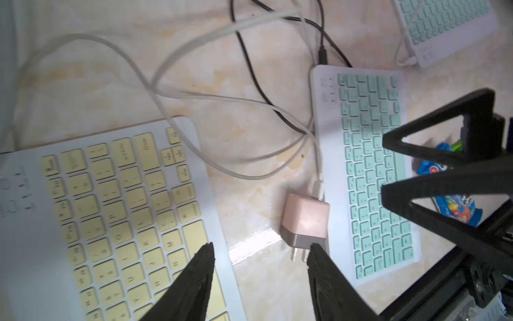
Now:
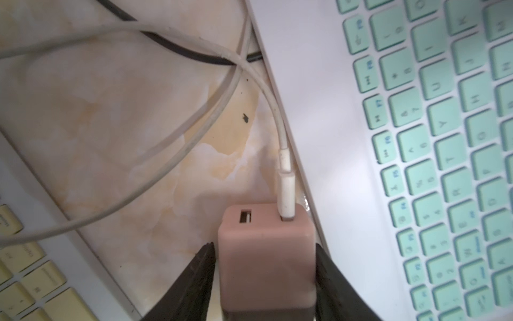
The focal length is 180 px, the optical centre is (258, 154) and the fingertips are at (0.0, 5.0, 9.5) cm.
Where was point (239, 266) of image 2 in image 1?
[304, 215]
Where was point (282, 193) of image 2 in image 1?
[320, 189]
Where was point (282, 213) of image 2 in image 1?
[318, 197]
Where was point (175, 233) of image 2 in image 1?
[259, 202]
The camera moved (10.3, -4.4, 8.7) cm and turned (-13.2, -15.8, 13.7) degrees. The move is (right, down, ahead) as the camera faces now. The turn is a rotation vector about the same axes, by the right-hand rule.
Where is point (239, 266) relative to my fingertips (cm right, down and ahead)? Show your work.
Match in image 1: (304, 215)
Lens distortion: small
Corrected for the turn = (304, 215) rotated by (13.2, 15.8, -13.7) degrees = (368, 157)
Shift in x = 368 − 239 = 129 px
Pixels from centre = 368 − 258 = 110 px
Depth = (focal length × move right − pixels from centre × move ahead) / shift = (180 × 10.3 − 110 × 8.7) / 129 = (1854 − 957) / 129 = 897 / 129 = 7.0 cm
Right of the camera ≈ -0.7 cm
Down from the camera ≈ 4.1 cm
Offset = (right, down, depth) − fingertips = (-0.7, 4.1, 7.0) − (0.0, 5.0, 9.5) = (-0.7, -0.9, -2.5) cm
Would closing now pinch that exact spot? no
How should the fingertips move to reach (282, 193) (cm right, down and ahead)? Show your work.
Match in image 1: (320, 189)
Lens distortion: small
Corrected for the turn = (320, 189) rotated by (13.2, 15.8, -13.7) degrees = (385, 125)
Shift in x = 385 − 282 = 103 px
Pixels from centre = 385 − 258 = 127 px
Depth = (focal length × move right − pixels from centre × move ahead) / shift = (180 × 10.3 − 127 × 8.7) / 103 = (1854 − 1104.9) / 103 = 749.1 / 103 = 7.3 cm
Right of the camera = (x − centre x) × depth / focal length = (282 − 258) × 7.3 / 180 = 1.0 cm
Down from the camera = (y − centre y) × depth / focal length = (193 − 154) × 7.3 / 180 = 1.6 cm
Offset = (right, down, depth) − fingertips = (1.0, 1.6, 7.3) − (0.0, 5.0, 9.5) = (1.0, -3.4, -2.2) cm
Would closing now pinch that exact spot? no
